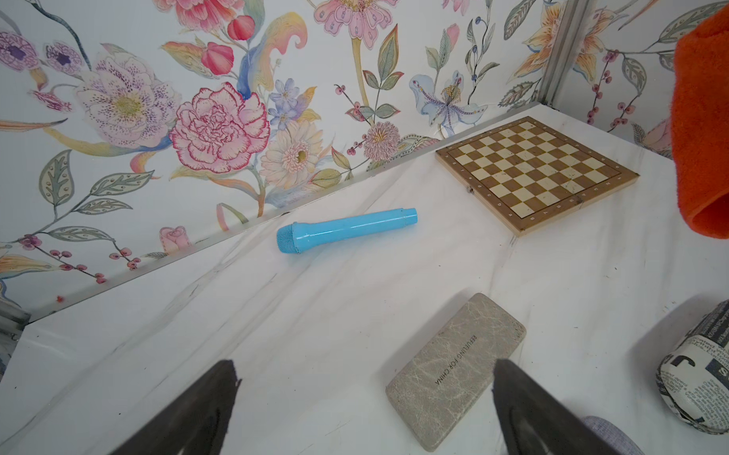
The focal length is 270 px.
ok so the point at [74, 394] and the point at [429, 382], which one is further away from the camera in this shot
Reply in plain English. For the point at [74, 394] versus the point at [429, 382], the deeper object is the point at [74, 394].
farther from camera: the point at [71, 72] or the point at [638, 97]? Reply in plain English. Of the point at [71, 72] and the point at [638, 97], the one sitting further away is the point at [638, 97].
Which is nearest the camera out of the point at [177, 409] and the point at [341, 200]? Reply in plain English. From the camera's viewpoint, the closer of the point at [177, 409] and the point at [341, 200] is the point at [177, 409].
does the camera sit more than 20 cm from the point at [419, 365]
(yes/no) Yes
